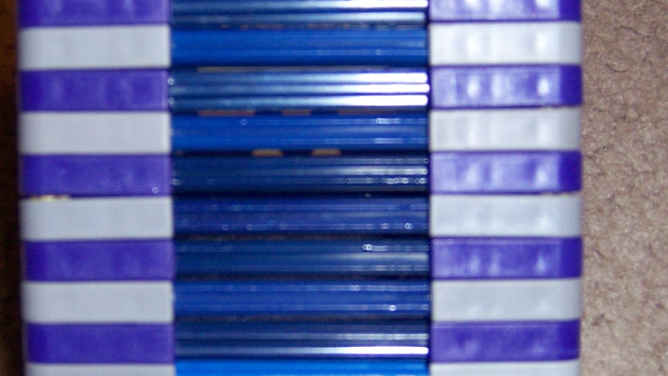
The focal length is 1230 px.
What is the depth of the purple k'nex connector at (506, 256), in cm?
18.7
